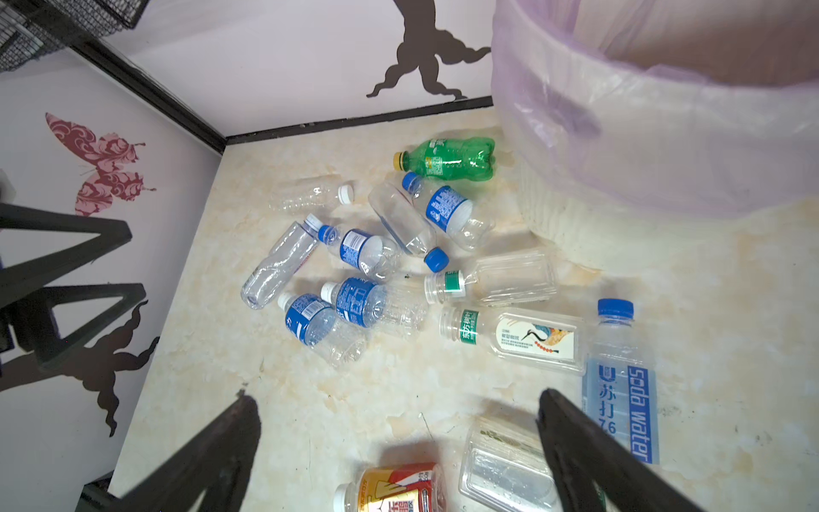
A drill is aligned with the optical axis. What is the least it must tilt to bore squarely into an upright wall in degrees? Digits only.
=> 65
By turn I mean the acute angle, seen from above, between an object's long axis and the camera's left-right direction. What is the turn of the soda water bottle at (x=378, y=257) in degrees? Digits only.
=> 29
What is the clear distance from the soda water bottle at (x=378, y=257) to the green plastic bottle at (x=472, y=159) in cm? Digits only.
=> 10.9
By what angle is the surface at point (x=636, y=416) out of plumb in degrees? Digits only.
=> 88
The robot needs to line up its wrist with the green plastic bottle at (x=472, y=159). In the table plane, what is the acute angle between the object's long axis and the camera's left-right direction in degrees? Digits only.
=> 9
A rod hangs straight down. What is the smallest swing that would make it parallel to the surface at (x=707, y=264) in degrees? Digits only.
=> 90
